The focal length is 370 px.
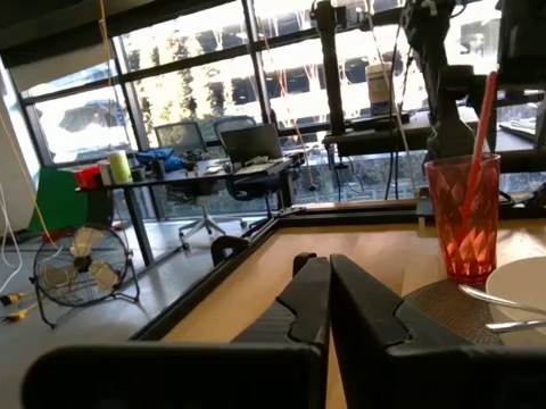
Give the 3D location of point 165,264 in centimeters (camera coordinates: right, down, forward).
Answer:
(-71.9, 40.3, 252.0)

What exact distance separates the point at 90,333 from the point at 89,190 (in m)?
0.732

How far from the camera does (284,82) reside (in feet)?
9.348

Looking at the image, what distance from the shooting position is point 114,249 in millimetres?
2083

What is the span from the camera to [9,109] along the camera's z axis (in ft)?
12.102

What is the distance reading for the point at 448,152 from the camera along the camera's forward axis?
0.517 metres

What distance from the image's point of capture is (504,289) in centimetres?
35.0

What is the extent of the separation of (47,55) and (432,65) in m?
3.927

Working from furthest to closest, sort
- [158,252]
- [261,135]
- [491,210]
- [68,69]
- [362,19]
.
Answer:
1. [68,69]
2. [158,252]
3. [261,135]
4. [362,19]
5. [491,210]

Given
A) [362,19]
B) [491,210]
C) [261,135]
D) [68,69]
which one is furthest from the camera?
[68,69]

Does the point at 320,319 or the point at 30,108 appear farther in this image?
the point at 30,108

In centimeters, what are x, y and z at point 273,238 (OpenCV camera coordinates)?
(0.3, 7.0, 76.7)

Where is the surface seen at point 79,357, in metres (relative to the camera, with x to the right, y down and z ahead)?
(-0.019, 0.015, 0.036)

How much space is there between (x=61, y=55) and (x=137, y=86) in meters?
0.781

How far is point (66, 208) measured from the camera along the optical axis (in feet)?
8.542

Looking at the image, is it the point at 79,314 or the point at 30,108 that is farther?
the point at 30,108

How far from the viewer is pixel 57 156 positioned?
3.785m

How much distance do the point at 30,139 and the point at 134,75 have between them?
1391 mm

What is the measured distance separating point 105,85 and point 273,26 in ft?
5.444

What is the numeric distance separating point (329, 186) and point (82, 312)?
1757 mm

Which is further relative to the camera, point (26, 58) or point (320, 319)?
point (26, 58)

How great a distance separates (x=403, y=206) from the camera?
2.410 feet

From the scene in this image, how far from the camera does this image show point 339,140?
103.2cm
